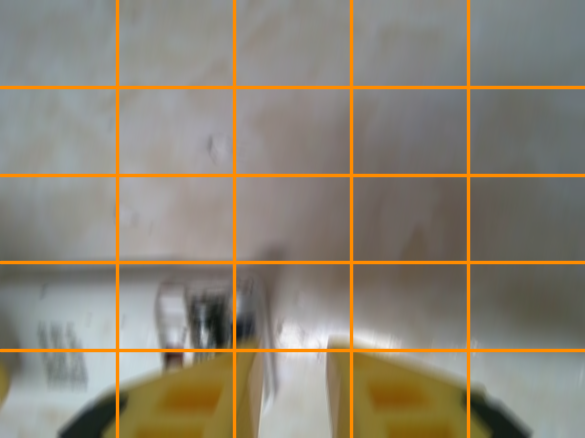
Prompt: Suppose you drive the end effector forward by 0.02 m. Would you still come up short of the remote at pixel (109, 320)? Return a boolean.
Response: True

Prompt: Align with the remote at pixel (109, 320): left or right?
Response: Left.

